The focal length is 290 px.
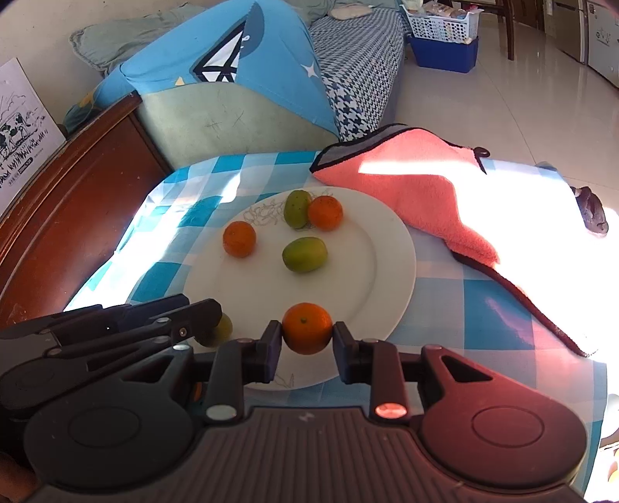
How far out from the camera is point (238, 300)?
240mm

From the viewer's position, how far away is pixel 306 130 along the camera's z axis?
35.8cm

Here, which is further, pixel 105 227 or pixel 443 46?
pixel 443 46

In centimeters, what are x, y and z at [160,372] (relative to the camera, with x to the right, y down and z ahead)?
(-4.4, 3.4, 7.6)

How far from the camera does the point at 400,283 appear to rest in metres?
0.195

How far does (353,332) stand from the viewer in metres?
0.186

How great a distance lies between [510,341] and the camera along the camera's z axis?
0.513ft

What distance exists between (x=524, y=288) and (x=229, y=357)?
0.648 ft

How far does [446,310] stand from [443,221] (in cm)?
7.1

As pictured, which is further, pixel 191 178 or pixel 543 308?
pixel 191 178

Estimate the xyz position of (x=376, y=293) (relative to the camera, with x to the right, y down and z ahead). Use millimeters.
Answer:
(50, 24, 199)

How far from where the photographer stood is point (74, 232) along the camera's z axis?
31.6 centimetres

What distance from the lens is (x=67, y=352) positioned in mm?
93

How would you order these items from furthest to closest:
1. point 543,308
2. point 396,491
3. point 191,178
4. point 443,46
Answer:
point 443,46 > point 191,178 > point 543,308 > point 396,491

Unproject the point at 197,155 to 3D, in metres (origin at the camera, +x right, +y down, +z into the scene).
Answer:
(-0.184, -0.179, 0.445)

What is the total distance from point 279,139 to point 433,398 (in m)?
0.379

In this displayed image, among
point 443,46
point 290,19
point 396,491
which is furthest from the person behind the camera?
point 443,46

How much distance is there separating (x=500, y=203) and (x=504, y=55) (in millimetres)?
2142

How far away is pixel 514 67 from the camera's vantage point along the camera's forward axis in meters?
1.129

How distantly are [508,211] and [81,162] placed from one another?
0.518 metres

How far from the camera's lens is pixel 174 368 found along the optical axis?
0.072 metres

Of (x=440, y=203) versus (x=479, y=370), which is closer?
(x=479, y=370)

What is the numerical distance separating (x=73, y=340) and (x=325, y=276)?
188mm
